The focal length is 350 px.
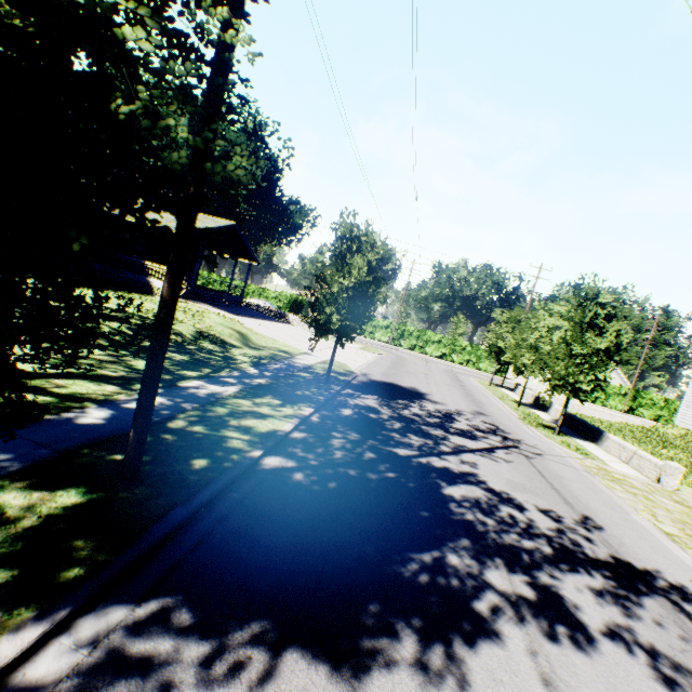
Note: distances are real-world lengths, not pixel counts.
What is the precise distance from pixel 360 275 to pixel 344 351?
14.5m

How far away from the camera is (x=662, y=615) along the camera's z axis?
5.18 m

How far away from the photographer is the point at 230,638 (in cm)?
315

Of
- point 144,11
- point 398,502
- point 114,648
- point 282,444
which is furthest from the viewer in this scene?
point 282,444

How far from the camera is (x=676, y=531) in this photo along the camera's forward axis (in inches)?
339

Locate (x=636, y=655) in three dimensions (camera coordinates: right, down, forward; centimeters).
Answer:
(358, 382, 427)

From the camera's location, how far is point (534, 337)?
2119 cm

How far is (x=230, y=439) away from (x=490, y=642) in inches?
199

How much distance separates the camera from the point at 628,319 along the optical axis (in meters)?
15.0

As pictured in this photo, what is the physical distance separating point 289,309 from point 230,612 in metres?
49.5

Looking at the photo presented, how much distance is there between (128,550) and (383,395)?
40.0ft

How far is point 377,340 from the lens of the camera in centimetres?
4962

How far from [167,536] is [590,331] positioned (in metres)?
17.4

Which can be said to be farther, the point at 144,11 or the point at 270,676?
the point at 270,676

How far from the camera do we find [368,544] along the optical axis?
4.96 m

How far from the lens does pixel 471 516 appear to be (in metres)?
6.61

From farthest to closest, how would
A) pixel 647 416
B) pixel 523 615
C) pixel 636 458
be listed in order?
pixel 647 416 > pixel 636 458 > pixel 523 615

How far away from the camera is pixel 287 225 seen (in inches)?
2872

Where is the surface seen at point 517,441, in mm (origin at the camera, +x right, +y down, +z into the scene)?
(6660, 3718, 13445)

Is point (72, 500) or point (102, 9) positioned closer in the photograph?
point (102, 9)

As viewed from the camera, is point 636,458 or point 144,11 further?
point 636,458

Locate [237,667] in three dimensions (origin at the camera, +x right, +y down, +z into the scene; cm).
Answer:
(-92, 272, 293)

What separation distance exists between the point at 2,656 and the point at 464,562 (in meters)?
5.09
